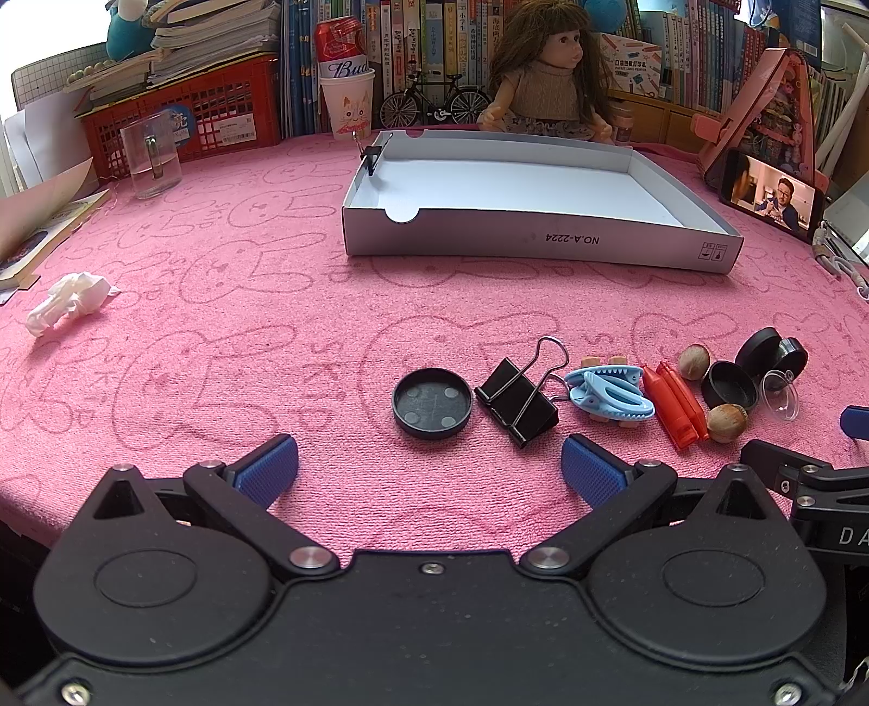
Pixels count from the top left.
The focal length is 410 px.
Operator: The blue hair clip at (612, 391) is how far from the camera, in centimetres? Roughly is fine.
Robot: 17 centimetres
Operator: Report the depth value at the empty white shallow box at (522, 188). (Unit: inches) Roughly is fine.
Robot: 14 inches
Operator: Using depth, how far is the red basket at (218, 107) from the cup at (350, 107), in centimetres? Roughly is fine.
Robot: 22 centimetres
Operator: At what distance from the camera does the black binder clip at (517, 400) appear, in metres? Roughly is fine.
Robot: 0.17 metres
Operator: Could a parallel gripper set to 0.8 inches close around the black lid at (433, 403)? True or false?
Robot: false
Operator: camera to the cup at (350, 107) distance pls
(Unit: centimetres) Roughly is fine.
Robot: 48 centimetres
